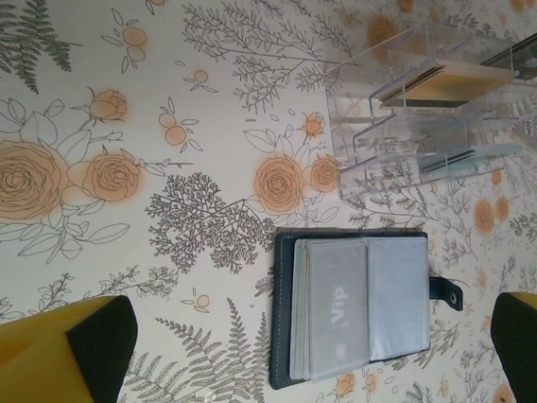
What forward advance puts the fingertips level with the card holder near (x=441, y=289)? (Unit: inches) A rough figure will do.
7
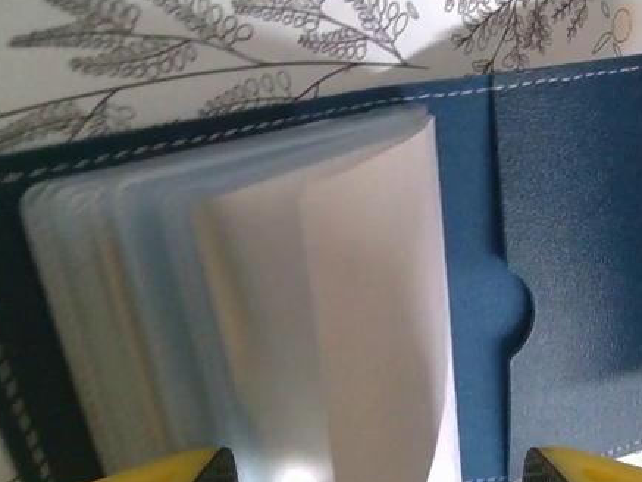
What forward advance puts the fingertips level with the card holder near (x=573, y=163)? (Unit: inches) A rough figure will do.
2
